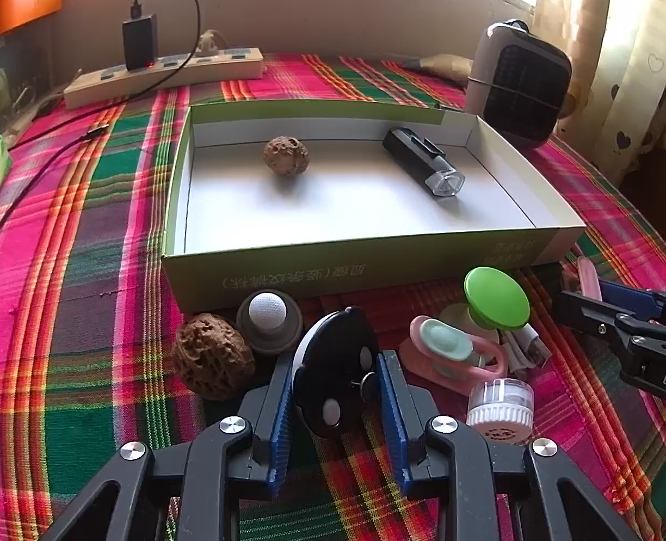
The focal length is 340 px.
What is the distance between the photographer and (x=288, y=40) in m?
0.450

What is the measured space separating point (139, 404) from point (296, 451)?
6.3cm

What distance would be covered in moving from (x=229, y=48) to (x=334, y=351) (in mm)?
528

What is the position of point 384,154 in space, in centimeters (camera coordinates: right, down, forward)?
(3.9, -8.8, 24.2)

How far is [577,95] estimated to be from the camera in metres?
0.378

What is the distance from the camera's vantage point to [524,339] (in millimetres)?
134

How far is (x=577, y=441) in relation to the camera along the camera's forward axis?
0.114 metres

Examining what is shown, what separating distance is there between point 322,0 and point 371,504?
60.5 centimetres

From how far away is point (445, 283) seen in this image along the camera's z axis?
0.546ft

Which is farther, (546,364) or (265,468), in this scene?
(546,364)

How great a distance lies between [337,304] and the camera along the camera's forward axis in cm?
14.9

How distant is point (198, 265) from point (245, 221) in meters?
0.065

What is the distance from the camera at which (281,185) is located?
0.199m

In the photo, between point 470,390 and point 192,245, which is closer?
point 470,390

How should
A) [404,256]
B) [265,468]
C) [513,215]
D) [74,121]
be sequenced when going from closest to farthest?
[265,468] < [404,256] < [513,215] < [74,121]

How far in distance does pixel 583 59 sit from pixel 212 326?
1.969ft

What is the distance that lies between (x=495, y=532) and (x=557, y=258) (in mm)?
200

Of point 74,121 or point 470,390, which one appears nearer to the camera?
point 470,390

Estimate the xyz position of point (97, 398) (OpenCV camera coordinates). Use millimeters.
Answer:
(-94, 50, 103)

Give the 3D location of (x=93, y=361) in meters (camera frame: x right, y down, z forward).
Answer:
(-0.102, 0.038, 0.112)

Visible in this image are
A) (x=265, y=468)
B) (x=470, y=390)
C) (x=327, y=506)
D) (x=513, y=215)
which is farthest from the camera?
(x=513, y=215)

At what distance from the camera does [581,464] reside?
106 mm

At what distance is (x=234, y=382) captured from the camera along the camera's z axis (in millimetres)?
102
